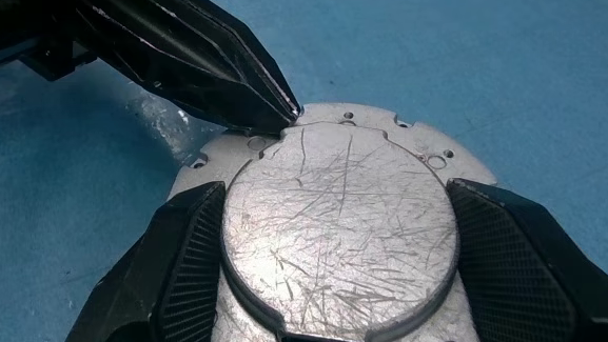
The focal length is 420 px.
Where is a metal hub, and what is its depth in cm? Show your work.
Position in the image: (340, 227)
Endpoints: (262, 153), (416, 326)
Size in pixels = √((416 - 262)² + (326 - 153)²) = 232 px
Real size ≈ 5.4 cm
Depth = focal length · real size / size in pixels = 420 · 5.4 / 232 = 9.8 cm
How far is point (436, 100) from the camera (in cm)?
19.4
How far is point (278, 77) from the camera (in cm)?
12.1
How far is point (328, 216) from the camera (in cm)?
9.7
